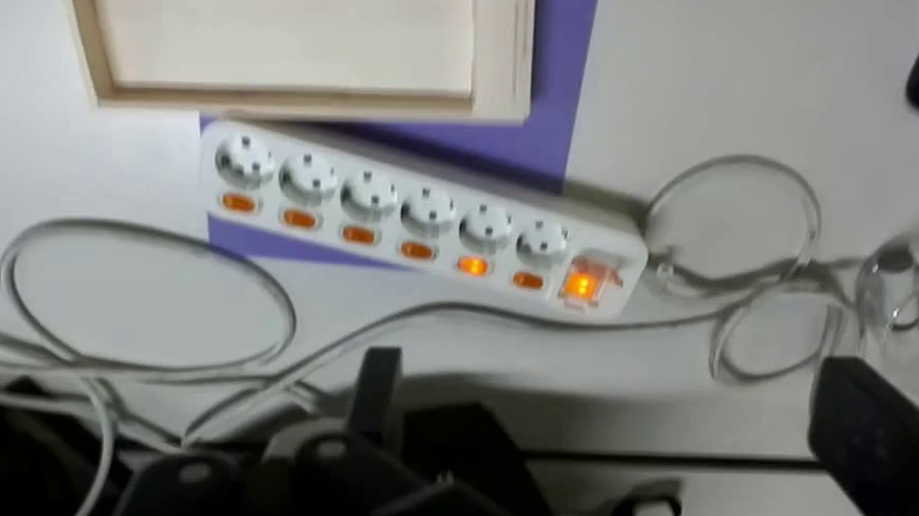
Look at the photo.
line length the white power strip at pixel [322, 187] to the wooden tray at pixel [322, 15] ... 11.4 cm.
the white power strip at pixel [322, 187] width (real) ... 7.7 cm.
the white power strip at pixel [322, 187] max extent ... 31.3 cm.
